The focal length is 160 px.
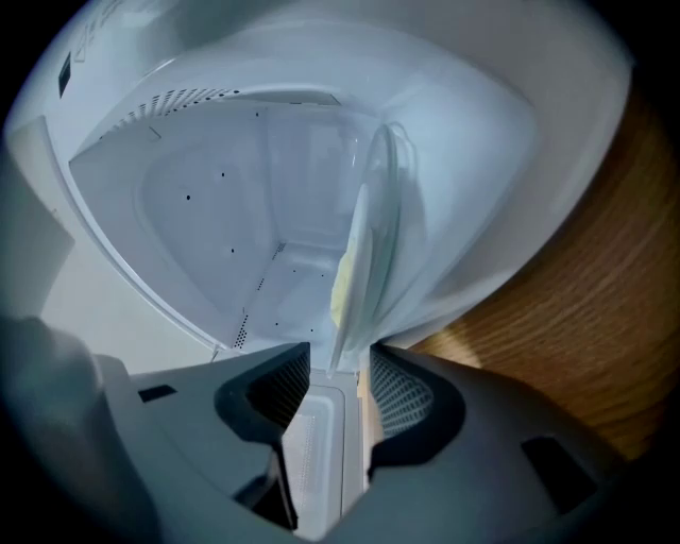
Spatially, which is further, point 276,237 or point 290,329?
point 276,237

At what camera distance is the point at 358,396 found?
20.0 cm

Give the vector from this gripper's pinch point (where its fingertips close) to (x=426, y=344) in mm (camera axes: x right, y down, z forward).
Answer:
(86, 17, 23)

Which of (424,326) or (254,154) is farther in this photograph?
(254,154)

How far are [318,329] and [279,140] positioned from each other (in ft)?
1.132

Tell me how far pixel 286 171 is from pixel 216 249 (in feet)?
0.624

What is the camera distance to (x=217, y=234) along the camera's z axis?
0.187 m

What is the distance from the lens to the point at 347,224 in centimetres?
34.5

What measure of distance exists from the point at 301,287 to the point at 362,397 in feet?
0.749

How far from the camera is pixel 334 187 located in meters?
0.289

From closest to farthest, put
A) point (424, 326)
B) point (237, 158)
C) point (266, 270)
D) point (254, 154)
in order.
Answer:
point (424, 326) → point (237, 158) → point (254, 154) → point (266, 270)

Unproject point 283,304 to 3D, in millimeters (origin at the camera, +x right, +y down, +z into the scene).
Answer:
(-109, 66, 288)

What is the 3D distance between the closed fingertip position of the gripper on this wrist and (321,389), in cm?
15.9

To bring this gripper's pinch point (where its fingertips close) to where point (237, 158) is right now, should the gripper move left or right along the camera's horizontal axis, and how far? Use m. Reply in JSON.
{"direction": "left", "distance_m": 0.148}

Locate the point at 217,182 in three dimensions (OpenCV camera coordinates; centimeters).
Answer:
(-16.4, -11.5, 16.6)

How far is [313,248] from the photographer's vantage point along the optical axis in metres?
0.383

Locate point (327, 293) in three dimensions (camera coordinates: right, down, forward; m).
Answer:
(-0.027, 0.051, 0.327)

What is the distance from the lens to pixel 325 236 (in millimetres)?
370

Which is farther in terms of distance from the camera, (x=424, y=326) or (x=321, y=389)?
(x=321, y=389)

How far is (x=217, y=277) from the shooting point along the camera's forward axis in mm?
192

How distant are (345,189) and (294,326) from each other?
272mm

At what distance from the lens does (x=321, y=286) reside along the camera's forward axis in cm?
33.7

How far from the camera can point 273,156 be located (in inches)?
9.76

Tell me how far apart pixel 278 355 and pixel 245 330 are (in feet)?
0.711

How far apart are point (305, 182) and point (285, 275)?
0.194m

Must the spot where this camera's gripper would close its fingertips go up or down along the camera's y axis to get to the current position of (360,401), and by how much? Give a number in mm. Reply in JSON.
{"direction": "down", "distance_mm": 141}

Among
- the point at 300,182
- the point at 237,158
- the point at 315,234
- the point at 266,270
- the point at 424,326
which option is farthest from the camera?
the point at 315,234
